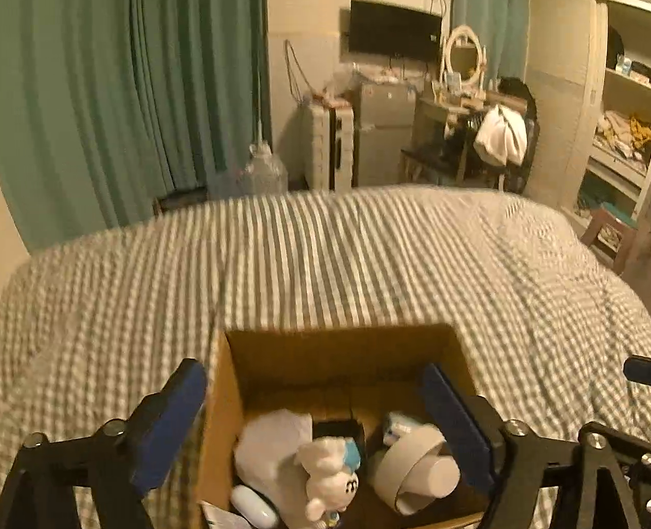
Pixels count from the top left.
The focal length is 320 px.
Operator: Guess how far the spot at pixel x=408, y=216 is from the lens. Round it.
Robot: 0.65 metres
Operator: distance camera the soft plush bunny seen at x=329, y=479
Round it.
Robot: 0.20 metres
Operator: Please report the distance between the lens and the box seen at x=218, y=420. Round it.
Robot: 0.23 metres
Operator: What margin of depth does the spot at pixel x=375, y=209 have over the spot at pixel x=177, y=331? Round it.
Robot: 0.26 metres
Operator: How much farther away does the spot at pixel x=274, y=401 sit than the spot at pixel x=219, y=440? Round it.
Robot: 0.10 metres
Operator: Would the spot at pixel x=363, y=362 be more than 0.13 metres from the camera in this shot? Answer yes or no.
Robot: yes
